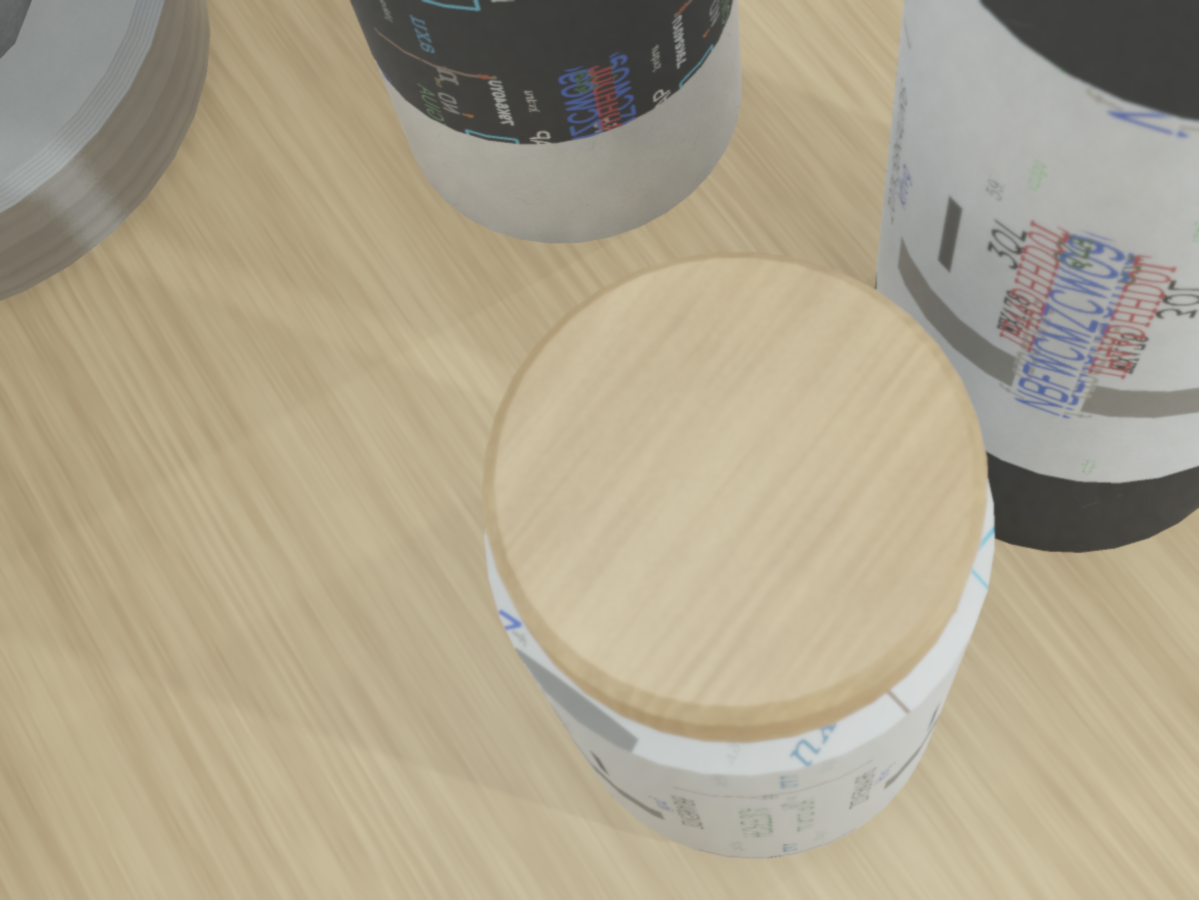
Estimate the extra distance from the camera to the spot at (382, 32) compared with the jar seen at (740, 544). (in cm) Reply in plain English.
=> 9.4 cm, approximately.
For this image, determine the depth of the spot at (450, 261). (in cm) Reply in plain English.
=> The depth is 35.1 cm.
Need depth of the spot at (356, 43) from the camera. (in cm) Reply in plain English.
=> About 37.5 cm from the camera.
Which of the spot at (412, 457) or the spot at (942, 502) is the shorter distance from the camera? Reply in plain English.
=> It looks like the spot at (942, 502) is nearer.
Tell me how far into the scene the spot at (86, 150) sits, measured from the camera. (in cm) Reply in plain English.
=> Roughly 33.6 cm.
How far off is the spot at (942, 502) from the jar seen at (740, 544) in cm? Reply in plain English.
=> 2.6 cm
Determine the distance from the spot at (382, 32) to the spot at (450, 261). (in cm) Reply in plain English.
=> That's roughly 6.5 cm.
Distance of the spot at (219, 600) from the lens in cm? Reply in plain English.
=> Depth: 32.9 cm.
